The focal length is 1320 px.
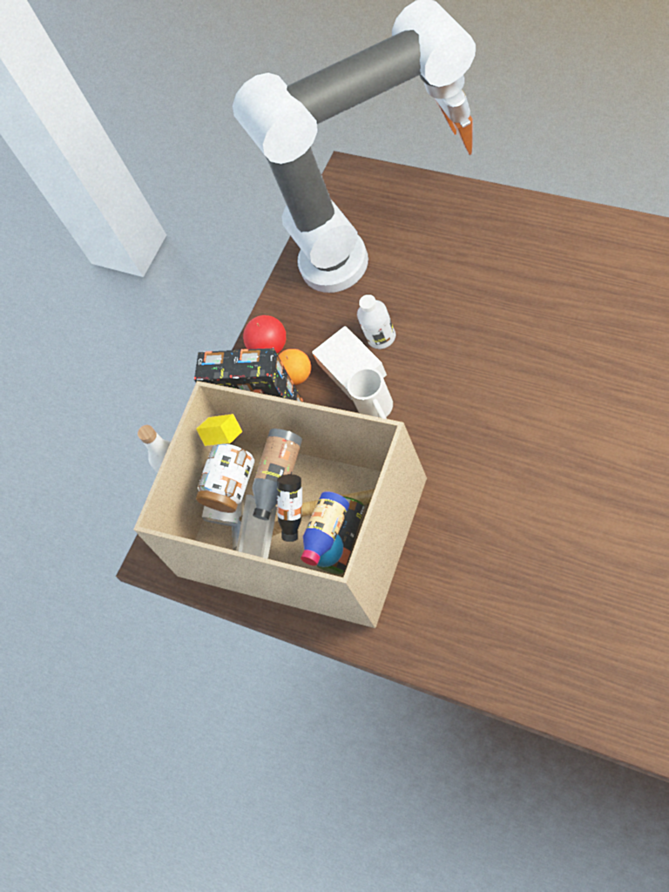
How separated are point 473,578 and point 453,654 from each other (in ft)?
0.465

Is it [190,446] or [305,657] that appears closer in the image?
[190,446]

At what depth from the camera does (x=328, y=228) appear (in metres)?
2.518

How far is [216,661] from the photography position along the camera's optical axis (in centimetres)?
327.9

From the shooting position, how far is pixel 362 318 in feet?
8.217

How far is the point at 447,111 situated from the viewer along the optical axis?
2.487m

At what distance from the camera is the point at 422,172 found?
2.753 metres

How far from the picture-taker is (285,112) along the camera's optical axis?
2241mm

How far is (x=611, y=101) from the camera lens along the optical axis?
377.3 cm

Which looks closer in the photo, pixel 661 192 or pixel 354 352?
pixel 354 352

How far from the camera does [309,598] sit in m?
2.283

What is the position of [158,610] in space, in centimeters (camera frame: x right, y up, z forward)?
(-45.4, -42.2, 338.4)

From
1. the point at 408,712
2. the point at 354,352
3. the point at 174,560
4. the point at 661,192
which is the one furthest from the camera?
the point at 661,192

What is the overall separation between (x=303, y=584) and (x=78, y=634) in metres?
1.358

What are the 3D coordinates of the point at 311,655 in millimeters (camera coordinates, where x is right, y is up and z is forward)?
(-57, -514, 3225)

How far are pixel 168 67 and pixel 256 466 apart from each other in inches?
86.50

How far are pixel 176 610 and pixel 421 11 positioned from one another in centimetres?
166.9
